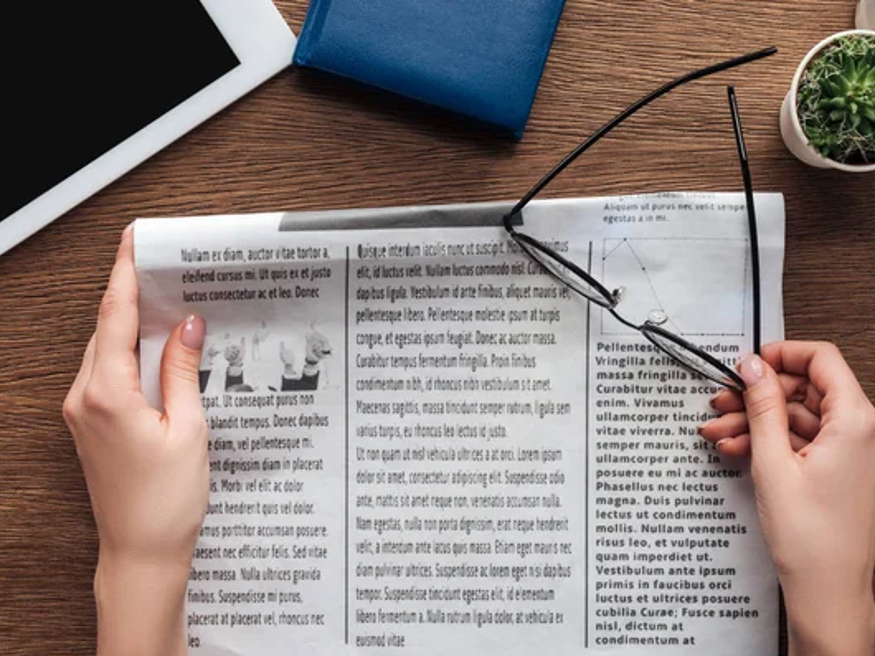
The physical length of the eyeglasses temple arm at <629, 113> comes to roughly 14.9 cm.
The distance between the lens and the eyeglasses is 57.8 cm.
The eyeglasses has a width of 12.2 cm.
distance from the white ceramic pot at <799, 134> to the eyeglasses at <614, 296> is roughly 11.3 cm
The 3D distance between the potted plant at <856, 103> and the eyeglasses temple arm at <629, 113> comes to 10.1 cm.
